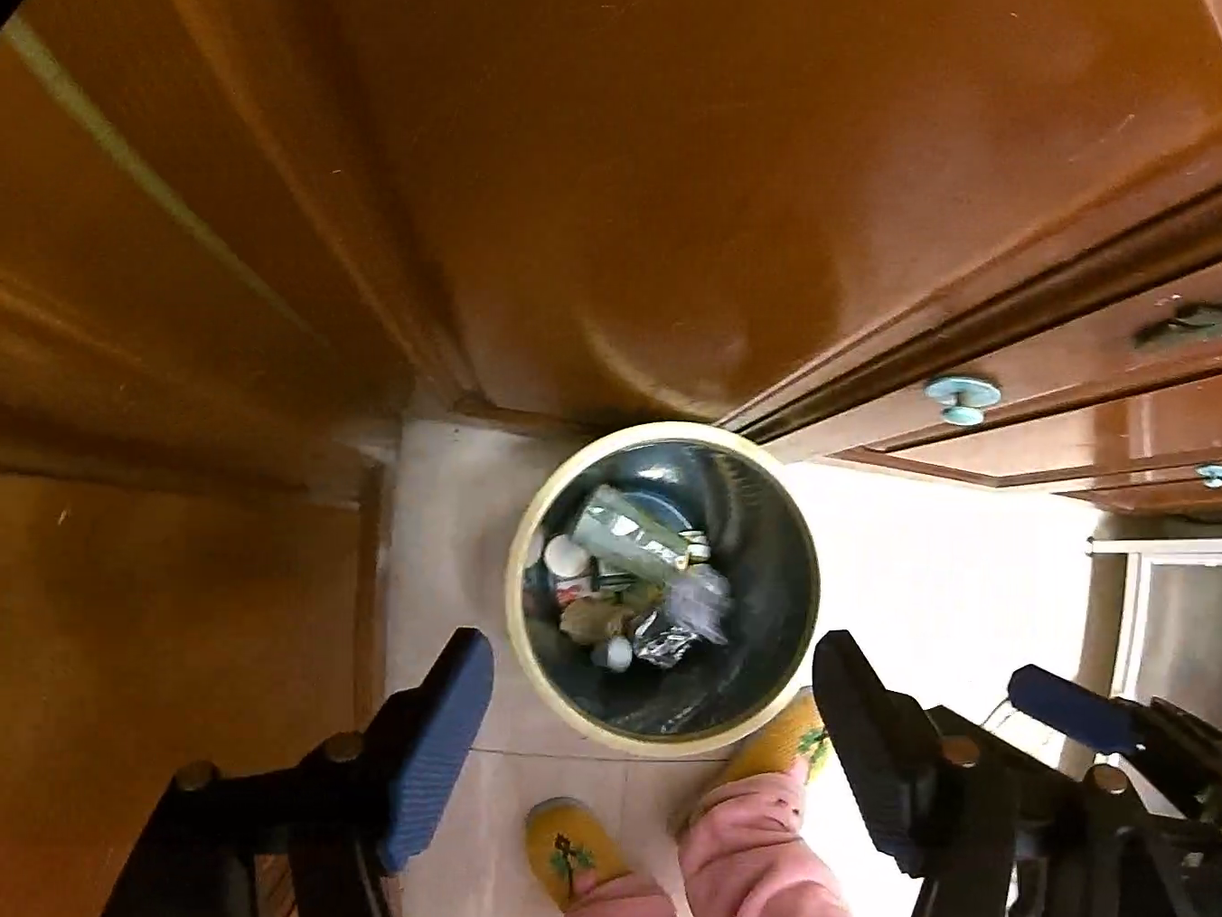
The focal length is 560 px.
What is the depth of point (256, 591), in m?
0.241
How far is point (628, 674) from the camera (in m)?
0.530
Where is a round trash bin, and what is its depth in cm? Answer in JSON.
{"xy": [690, 474], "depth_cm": 48.7}
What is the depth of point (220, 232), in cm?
15.5
